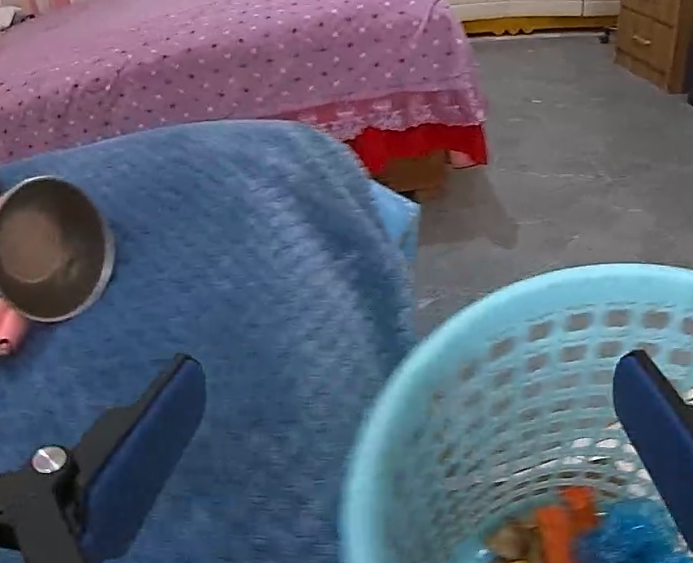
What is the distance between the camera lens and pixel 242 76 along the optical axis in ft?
2.834

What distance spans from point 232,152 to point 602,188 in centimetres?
107.5

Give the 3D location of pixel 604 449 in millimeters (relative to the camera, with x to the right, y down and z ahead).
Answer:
(176, 125, 306)

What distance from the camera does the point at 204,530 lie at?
0.535 ft

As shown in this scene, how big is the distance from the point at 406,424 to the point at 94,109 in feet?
3.036

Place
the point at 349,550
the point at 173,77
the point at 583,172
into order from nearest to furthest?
1. the point at 349,550
2. the point at 173,77
3. the point at 583,172

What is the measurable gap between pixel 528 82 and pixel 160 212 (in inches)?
68.46

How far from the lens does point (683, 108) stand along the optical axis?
1.416 m

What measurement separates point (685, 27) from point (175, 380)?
198.8cm

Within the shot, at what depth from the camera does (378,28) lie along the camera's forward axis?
83.5 cm

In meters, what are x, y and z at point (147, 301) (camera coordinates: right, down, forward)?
(-0.105, 0.013, 0.250)

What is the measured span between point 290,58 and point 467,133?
0.392 meters

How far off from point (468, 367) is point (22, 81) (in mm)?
1080

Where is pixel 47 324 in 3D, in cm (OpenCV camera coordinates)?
(-16.8, 2.9, 24.5)

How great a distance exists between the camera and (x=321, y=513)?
17.3cm

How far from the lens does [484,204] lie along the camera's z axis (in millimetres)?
1140

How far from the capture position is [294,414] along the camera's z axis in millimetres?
206

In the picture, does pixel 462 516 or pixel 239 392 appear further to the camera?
pixel 462 516

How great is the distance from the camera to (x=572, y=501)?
0.328 metres

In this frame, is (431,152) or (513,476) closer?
(513,476)

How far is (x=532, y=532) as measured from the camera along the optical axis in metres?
0.317

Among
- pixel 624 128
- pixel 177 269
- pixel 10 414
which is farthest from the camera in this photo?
pixel 624 128

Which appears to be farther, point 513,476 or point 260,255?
point 513,476
